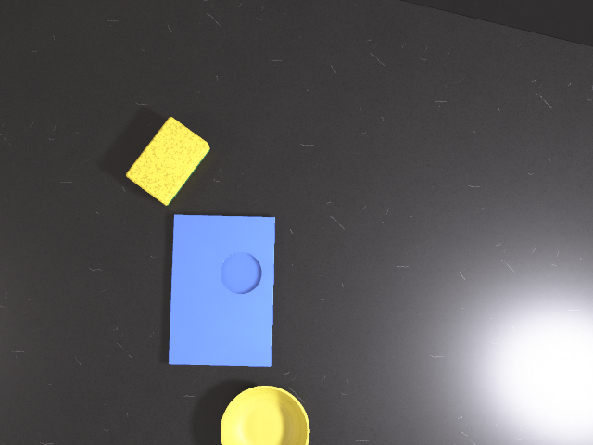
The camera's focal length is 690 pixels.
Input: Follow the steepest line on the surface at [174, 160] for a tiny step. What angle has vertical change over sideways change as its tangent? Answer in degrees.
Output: 0°
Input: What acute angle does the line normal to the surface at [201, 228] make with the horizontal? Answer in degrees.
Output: 90°
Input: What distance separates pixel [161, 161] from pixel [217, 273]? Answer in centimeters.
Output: 16.1 cm
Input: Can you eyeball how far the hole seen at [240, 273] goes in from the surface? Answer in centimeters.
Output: 0.5 cm
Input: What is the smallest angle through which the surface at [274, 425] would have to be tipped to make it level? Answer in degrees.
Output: 0°
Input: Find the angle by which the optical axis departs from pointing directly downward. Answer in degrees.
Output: 6°
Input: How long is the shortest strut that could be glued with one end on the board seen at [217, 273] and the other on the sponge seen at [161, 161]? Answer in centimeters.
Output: 1.6 cm
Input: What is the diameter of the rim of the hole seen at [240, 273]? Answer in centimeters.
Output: 5.4 cm
